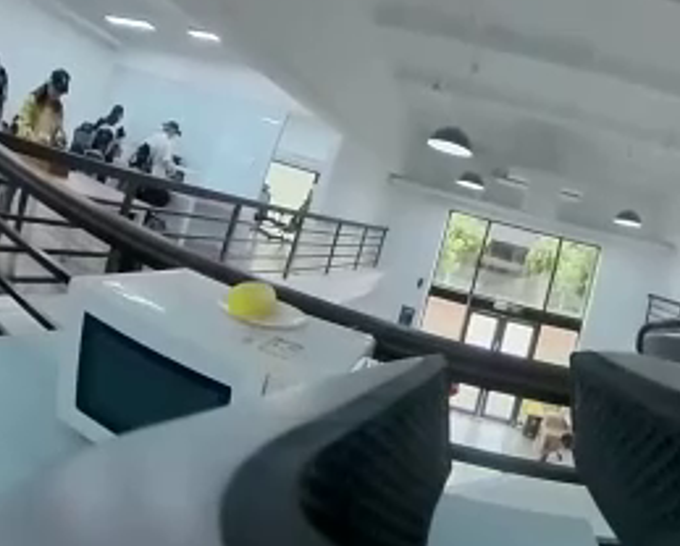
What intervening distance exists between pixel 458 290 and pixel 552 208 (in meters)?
2.42

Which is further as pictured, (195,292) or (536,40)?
(536,40)

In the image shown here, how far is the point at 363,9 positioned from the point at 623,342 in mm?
7440

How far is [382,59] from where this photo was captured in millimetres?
5007

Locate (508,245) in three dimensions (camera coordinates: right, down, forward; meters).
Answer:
(3.112, -0.435, 7.132)

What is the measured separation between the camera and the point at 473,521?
0.68m

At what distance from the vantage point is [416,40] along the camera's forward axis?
421.3 centimetres

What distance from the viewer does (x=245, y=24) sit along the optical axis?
110.61 inches

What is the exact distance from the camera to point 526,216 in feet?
22.57

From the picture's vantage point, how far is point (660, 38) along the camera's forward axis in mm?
2391

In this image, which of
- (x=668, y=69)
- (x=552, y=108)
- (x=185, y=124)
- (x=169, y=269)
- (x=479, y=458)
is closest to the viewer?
(x=479, y=458)

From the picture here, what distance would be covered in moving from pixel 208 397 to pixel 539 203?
24.109 feet

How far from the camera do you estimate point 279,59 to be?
11.026 ft

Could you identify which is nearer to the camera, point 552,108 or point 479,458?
point 479,458

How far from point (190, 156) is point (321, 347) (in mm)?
6024

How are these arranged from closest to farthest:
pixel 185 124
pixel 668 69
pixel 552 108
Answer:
pixel 668 69, pixel 552 108, pixel 185 124

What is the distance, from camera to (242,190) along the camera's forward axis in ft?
19.45

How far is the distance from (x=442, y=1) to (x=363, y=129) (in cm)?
234.7

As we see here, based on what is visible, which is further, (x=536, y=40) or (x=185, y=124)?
(x=185, y=124)

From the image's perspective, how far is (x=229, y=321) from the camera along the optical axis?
2.267ft

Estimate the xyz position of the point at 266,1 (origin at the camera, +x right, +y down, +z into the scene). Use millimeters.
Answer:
(-738, -2067, 2847)

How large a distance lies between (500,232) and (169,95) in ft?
20.11

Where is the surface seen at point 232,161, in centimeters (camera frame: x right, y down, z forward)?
(-159.0, -151.8, 586.3)
